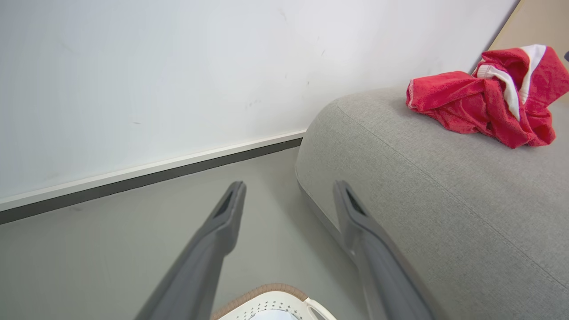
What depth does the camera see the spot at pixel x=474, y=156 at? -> About 34.0cm
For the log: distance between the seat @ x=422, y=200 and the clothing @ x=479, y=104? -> About 18.5cm
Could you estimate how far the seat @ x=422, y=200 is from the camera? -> About 32.9cm
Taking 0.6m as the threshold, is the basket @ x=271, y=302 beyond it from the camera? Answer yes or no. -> No
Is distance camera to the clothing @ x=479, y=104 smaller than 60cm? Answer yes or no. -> Yes
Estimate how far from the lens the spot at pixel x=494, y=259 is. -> About 27.0cm
